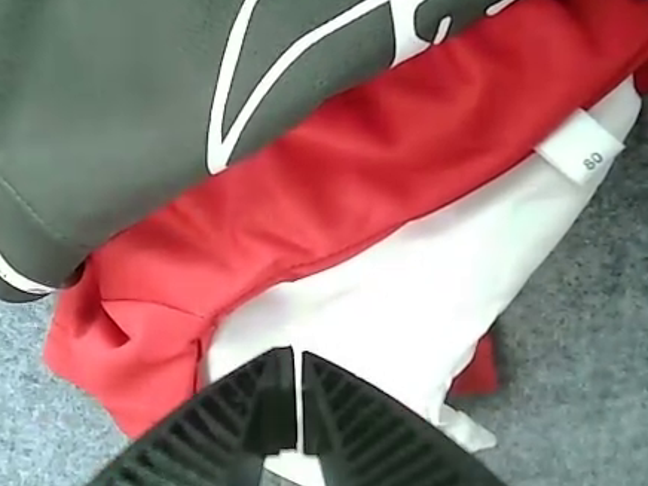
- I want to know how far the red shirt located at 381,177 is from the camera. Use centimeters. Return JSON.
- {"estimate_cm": 17.8}
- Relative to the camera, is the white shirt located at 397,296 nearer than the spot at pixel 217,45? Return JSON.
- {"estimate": false}
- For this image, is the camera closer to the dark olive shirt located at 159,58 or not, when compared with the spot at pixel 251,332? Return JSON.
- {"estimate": true}
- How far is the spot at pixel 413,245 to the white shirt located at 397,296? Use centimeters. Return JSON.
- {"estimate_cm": 1.5}
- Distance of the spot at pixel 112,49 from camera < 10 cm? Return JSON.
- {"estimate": false}
